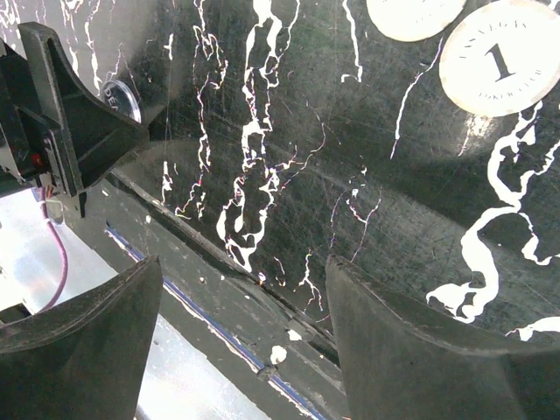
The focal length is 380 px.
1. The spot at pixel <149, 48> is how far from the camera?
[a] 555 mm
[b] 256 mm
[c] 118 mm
[b] 256 mm
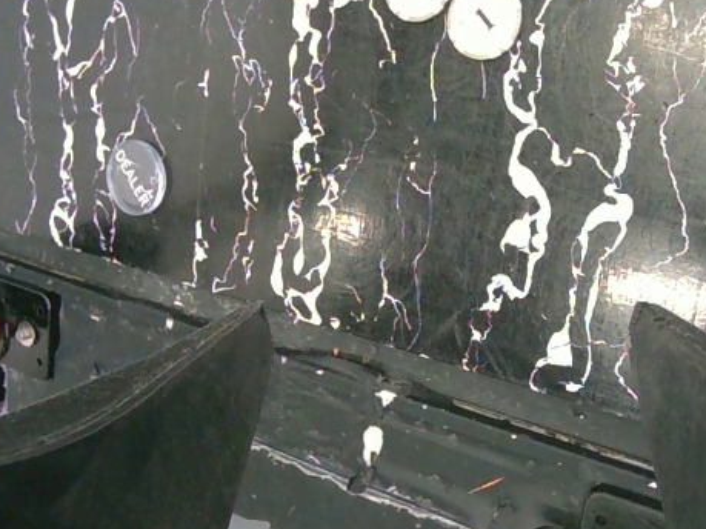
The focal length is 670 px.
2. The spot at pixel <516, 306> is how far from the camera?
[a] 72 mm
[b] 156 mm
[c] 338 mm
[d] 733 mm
[c] 338 mm
